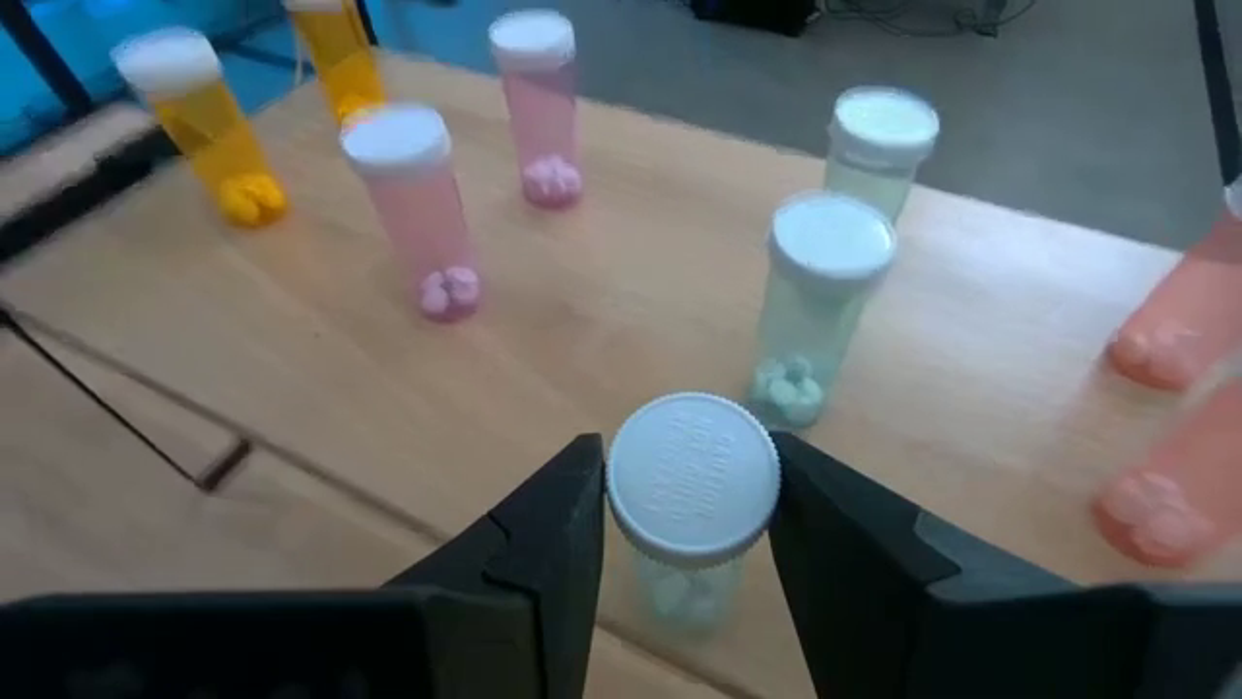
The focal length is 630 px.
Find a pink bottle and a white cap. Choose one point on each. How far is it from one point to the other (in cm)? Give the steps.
Pink bottle: at (394, 142), depth ≈ 15.7 cm
White cap: at (691, 455), depth ≈ 9.5 cm
Difference across the image ≈ 9.7 cm
Depth difference = 15.7 - 9.5 = 6.2 cm
Distance = √(difference across the image² + depth difference²) = √(9.7² + 6.2²) = 11.5 cm
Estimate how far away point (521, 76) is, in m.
0.195
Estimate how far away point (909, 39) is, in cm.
239.7
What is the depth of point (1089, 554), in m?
0.149
